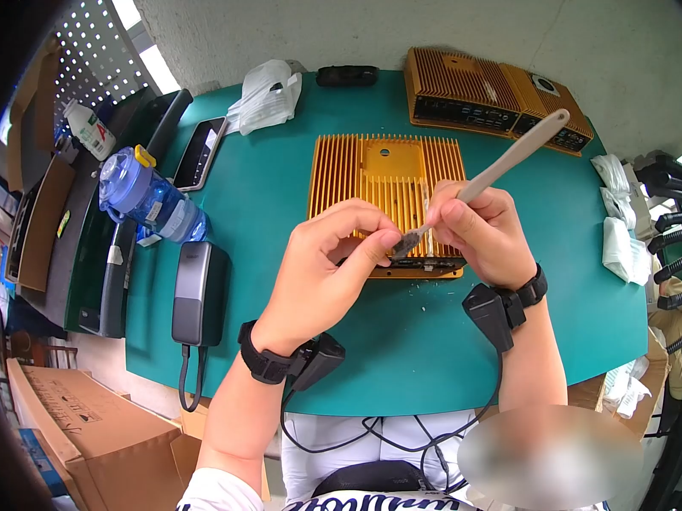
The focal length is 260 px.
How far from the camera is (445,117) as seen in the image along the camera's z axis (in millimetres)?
359

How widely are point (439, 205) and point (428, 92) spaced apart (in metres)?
0.270

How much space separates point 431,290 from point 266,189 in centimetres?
27.0

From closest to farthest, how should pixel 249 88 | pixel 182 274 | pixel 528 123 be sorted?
1. pixel 182 274
2. pixel 528 123
3. pixel 249 88

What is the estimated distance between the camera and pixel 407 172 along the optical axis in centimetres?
28.9

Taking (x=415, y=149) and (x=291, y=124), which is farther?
(x=291, y=124)

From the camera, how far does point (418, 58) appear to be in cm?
34.6

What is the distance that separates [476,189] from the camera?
0.162 metres

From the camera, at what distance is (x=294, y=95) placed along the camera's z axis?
15.01 inches

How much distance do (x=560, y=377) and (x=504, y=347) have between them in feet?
0.332

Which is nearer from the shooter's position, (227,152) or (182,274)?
(182,274)

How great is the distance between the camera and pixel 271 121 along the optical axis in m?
0.375

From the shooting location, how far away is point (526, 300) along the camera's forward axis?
195 mm

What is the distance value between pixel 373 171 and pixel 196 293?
0.257m

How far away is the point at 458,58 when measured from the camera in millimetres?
354

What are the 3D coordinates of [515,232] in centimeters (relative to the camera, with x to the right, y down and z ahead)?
(14.1, -2.0, 18.0)

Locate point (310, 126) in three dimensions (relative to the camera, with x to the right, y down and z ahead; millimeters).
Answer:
(-56, -213, 399)

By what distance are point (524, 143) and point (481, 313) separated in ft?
0.464

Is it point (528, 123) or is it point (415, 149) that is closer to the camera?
point (415, 149)

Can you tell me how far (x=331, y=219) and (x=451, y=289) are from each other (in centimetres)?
19.3

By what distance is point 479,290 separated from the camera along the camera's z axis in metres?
0.207

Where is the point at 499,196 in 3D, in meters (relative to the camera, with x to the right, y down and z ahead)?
(0.124, -0.049, 0.177)

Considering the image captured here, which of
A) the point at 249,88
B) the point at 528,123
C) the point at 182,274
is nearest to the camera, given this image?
the point at 182,274
